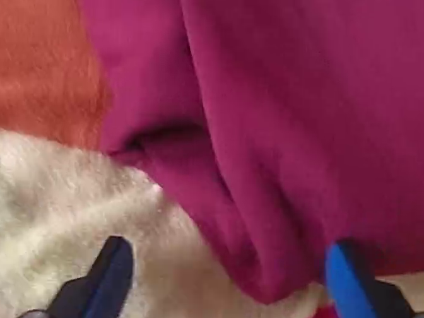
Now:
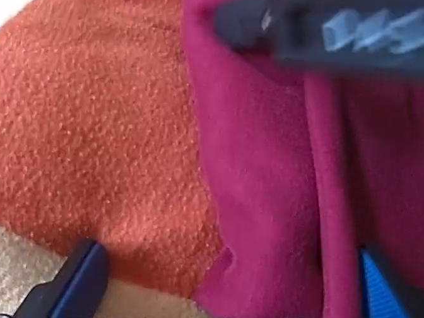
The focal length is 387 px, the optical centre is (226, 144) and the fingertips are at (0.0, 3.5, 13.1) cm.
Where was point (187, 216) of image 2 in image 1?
[85, 82]
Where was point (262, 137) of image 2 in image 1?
[132, 9]
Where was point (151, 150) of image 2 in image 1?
[51, 41]
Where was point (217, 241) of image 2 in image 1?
[110, 98]
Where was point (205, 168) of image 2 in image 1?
[94, 44]
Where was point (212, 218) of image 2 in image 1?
[104, 81]
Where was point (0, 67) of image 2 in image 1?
out of view
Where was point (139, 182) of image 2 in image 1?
[44, 64]
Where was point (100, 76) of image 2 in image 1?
out of view
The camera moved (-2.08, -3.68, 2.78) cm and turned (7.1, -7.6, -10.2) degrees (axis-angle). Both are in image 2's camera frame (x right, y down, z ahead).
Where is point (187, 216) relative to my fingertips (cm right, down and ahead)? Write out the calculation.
In image 1: (85, 82)
Lens distortion: large, but it mostly cancels out here
Without the rotation = (85, 82) rotated by (-7.1, 7.6, 10.2) degrees = (150, 113)
Parallax in y = 113 - 216 = -103 px
Pixels from centre = 113 - 144 = -31 px
Depth = (focal length × move down - pixels from centre × move ahead) / parallax = (387 × (-3.68) - (-31) × 2.78) / (-103) = (-1424.16 - (-86.18)) / (-103) = -1337.98 / (-103) = 13.0 cm
Right of the camera = (x - centre x) × depth / focal length = (187 - 226) × 13.0 / 387 = -1.3 cm
Down from the camera = (y - centre y) × depth / focal length = (216 - 144) × 13.0 / 387 = 2.4 cm
From the fingertips = (right, down, depth) - fingertips = (-1.3, 2.4, 13.0) - (0.0, 3.5, 13.1) = (-1.3, -1.1, -0.1) cm
Would closing now pinch that exact spot? maybe
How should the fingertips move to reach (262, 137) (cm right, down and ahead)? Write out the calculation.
In image 1: (132, 9)
Lens distortion: too large to triangulate
Estimated depth ≈ 12.6 cm
Right of the camera = (x - centre x) × depth / focal length = (262 - 226) × 12.6 / 387 = 1.2 cm
Down from the camera = (y - centre y) × depth / focal length = (137 - 144) × 12.6 / 387 = -0.2 cm
From the fingertips = (right, down, depth) - fingertips = (1.2, -0.2, 12.6) - (0.0, 3.5, 13.1) = (1.2, -3.7, -0.5) cm
Would closing now pinch that exact spot? no
